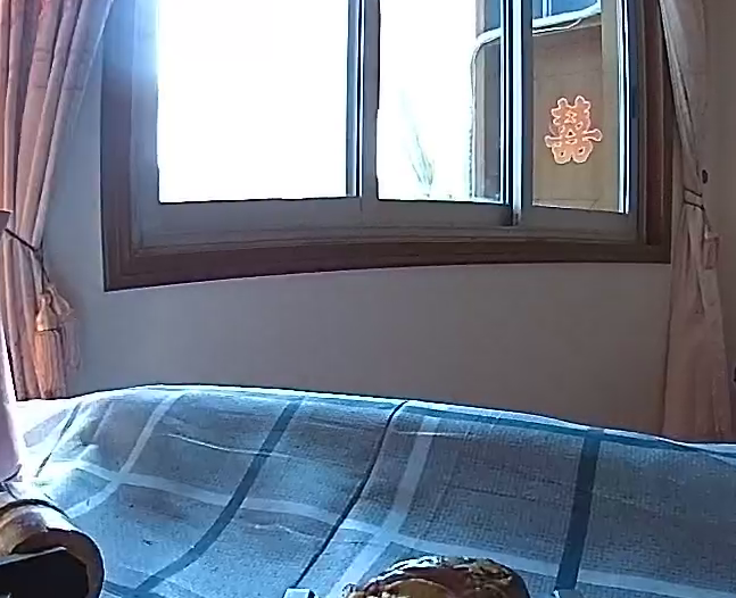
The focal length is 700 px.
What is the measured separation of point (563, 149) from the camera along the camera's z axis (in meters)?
2.128

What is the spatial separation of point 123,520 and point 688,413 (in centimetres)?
223.2

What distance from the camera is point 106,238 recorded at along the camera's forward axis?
1.219 meters

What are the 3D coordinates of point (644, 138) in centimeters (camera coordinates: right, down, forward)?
(91.7, -57.7, 220.9)

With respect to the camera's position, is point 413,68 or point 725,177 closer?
point 413,68

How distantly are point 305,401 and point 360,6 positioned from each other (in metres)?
1.336

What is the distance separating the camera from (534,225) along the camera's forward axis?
1.974m

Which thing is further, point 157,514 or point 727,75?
point 727,75

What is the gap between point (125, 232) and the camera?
1.243 meters

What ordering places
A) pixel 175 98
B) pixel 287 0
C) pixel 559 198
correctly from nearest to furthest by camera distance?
1. pixel 175 98
2. pixel 287 0
3. pixel 559 198

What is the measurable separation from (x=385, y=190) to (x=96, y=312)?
78.3 cm

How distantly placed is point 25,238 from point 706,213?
2.112 metres

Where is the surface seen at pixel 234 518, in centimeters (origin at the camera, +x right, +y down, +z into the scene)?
(-8.3, 13.1, 40.5)

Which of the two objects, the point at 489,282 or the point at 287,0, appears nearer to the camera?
the point at 287,0

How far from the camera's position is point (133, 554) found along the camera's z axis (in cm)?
37.8

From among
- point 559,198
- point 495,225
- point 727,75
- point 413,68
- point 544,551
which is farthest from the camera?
point 727,75

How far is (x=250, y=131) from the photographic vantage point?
1.487m

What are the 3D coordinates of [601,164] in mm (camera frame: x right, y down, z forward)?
(772, -476, 2248)

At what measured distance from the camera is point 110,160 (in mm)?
1216

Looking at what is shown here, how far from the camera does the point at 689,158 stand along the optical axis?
2.208m

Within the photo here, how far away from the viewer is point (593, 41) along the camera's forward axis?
2187mm

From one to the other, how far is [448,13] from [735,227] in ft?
4.445

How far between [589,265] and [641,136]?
1.800ft
